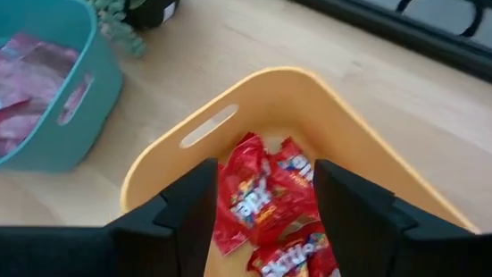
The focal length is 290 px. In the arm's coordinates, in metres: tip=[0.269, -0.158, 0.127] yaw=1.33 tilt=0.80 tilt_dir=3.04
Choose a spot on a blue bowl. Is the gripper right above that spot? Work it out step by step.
Blue bowl: at (2, 9)
Where the gripper would land: (277, 202)
Error right in the image ≈ -0.257 m
Error up in the image ≈ 0.183 m
Image right, in the arm's axes = (cos(yaw), sin(yaw)) = (cos(1.33), sin(1.33)) = (0.238, 0.971)
Image up, in the arm's axes = (-sin(yaw), cos(yaw)) = (-0.971, 0.238)
Move = error right × image right + error up × image up = -0.257 × (0.238, 0.971) + 0.183 × (-0.971, 0.238) = (-0.239, -0.206) m
New position = tip + move = (0.269, -0.158) + (-0.239, -0.206) = (0.030, -0.364) m
Length of the move = √((-0.239)² + (-0.206)²) = 0.316 m
Lined up (within 0.02 m)? 0.316 ≥ 0.02, so no
